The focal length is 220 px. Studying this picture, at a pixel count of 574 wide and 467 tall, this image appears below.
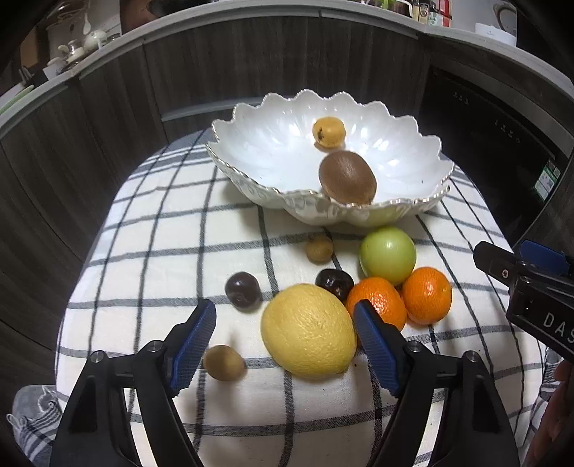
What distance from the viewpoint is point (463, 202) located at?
24.3 centimetres

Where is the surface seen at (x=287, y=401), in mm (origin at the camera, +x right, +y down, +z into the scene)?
(2, 105, 121)

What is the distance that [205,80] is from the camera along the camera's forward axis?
564mm

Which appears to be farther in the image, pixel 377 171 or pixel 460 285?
pixel 377 171

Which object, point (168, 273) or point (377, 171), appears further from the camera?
point (377, 171)

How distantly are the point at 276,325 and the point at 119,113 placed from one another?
3.215 feet

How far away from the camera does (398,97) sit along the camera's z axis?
2.011ft

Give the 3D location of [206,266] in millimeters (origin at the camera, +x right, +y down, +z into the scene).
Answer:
(-70, 20, 189)

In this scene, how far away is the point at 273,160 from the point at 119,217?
0.22 meters

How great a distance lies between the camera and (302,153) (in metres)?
0.29

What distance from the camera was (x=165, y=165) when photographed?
299mm

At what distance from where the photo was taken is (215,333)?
15.2 centimetres

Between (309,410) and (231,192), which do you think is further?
(231,192)

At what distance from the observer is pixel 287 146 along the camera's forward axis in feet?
0.98

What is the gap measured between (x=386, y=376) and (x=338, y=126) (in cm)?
30.1

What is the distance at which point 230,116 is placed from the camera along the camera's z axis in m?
0.69

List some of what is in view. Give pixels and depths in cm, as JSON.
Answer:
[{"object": "small yellow-orange fruit", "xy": [328, 132], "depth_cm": 26.6}, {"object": "white scalloped bowl", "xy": [273, 151], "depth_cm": 28.9}, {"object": "brown kiwi", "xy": [347, 177], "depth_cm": 19.1}, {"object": "green apple", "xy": [388, 254], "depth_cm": 14.8}, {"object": "yellow lemon", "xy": [309, 331], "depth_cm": 10.7}]

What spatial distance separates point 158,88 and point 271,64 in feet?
1.34
